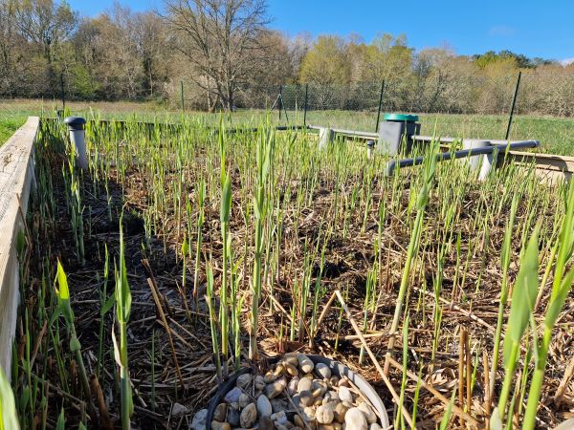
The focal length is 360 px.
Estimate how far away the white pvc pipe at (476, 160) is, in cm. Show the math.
Opposite edges: (480, 139), (480, 181)
Real size ≈ 34.9 cm
Apparent size = 181 - 139 = 42 px
Depth = focal length * real size / apparent size = 360 * 34.9 / 42 = 299.1 cm
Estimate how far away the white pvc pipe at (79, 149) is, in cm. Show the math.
Opposite edges: (76, 129), (80, 167)
Real size ≈ 29.4 cm
Apparent size = sqrt((80 - 76)^2 + (167 - 129)^2) = 38 px
Depth = focal length * real size / apparent size = 360 * 29.4 / 38 = 278.5 cm
